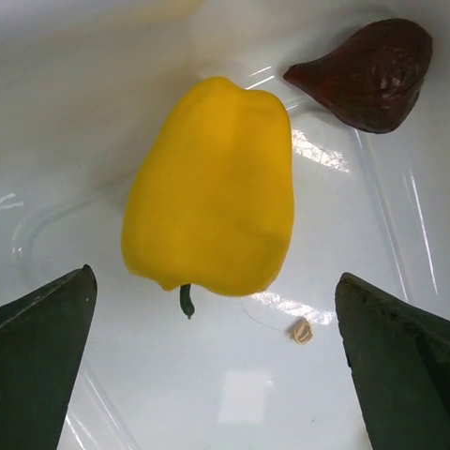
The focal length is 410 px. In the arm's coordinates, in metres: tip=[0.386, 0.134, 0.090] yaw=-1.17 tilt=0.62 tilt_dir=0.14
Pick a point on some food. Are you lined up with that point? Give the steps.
Food: at (365, 79)
Spot straight below the gripper: (208, 266)
Error right in the image ≈ 0.077 m
Error up in the image ≈ 0.074 m
Image right, in the arm's axes = (cos(yaw), sin(yaw)) = (cos(-1.17), sin(-1.17)) = (0.390, -0.921)
Image up, in the arm's axes = (-sin(yaw), cos(yaw)) = (0.921, 0.390)
Move = error right × image right + error up × image up = 0.077 × (0.390, -0.921) + 0.074 × (0.921, 0.390) = (0.098, -0.042) m
Goal = tip + move = (0.386, 0.134) + (0.098, -0.042) = (0.484, 0.092) m
Length of the move = √(0.098² + (-0.042)²) = 0.107 m
Lined up (within 0.02 m)? 0.107 ≥ 0.02, so no
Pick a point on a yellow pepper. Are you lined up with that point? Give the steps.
Yellow pepper: at (210, 203)
Spot straight below the gripper: (208, 266)
Error right in the image ≈ 0.002 m
Error up in the image ≈ 0.025 m
Image right, in the arm's axes = (cos(yaw), sin(yaw)) = (cos(-1.17), sin(-1.17)) = (0.390, -0.921)
Image up, in the arm's axes = (-sin(yaw), cos(yaw)) = (0.921, 0.390)
Move = error right × image right + error up × image up = 0.002 × (0.390, -0.921) + 0.025 × (0.921, 0.390) = (0.024, 0.008) m
Goal = tip + move = (0.386, 0.134) + (0.024, 0.008) = (0.410, 0.142) m
Length of the move = √(0.024² + 0.008²) = 0.025 m
Lined up (within 0.02 m)? 0.025 ≥ 0.02, so no
